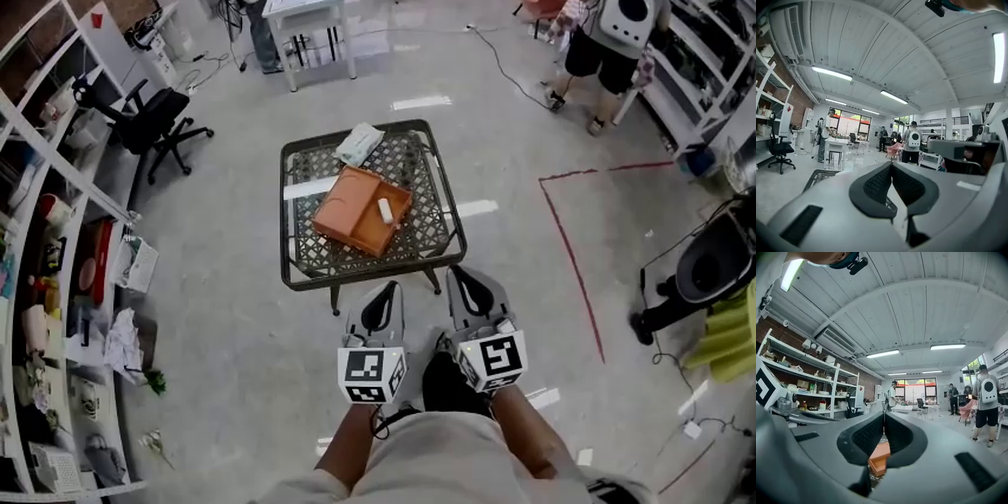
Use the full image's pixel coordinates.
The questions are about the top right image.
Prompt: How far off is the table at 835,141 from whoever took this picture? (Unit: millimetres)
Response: I'd estimate 1841 millimetres.

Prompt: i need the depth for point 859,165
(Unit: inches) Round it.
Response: 91 inches from the camera.

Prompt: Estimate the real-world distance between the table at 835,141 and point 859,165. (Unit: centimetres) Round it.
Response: ~114 centimetres

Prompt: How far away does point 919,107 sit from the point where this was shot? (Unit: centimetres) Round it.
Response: It's roughly 359 centimetres from the lens.

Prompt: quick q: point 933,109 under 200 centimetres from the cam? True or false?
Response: false

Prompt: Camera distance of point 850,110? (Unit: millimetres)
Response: 5110 millimetres.

